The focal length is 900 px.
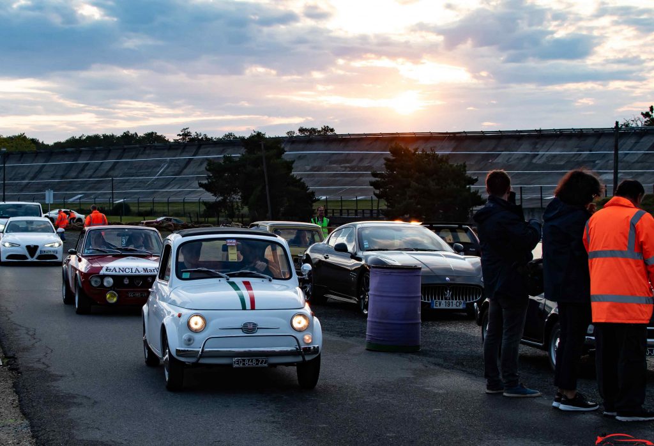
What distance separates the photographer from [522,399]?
8.21 meters

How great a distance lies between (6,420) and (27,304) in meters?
10.3

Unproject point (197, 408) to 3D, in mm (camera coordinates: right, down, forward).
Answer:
(-1119, 1605, 7793)

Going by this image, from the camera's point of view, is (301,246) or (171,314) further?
(301,246)

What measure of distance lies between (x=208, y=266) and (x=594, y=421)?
14.0 feet

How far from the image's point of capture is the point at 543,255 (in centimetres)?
781

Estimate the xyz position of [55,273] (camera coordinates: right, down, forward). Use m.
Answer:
(-7.79, 1.44, 25.89)

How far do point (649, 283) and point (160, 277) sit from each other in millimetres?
5176

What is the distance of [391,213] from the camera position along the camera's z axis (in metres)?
61.7

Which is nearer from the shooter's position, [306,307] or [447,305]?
[306,307]

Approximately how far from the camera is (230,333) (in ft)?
27.0

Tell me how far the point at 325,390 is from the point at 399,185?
5660 cm

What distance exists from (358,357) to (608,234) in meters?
4.57

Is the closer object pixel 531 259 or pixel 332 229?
pixel 531 259

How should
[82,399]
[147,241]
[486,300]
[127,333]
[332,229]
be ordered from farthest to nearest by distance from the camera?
[332,229] → [147,241] → [127,333] → [486,300] → [82,399]

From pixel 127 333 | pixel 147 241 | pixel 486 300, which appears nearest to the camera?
pixel 486 300

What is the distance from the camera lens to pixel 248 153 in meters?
74.3

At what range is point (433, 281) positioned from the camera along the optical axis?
48.6 ft

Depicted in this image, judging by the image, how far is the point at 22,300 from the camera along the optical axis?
17.9 m

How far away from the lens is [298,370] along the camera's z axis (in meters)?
8.74

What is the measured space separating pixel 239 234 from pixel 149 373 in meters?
1.78

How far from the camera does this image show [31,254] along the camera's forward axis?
93.1 feet

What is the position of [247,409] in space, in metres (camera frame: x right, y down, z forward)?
(-0.68, 1.60, 7.73)
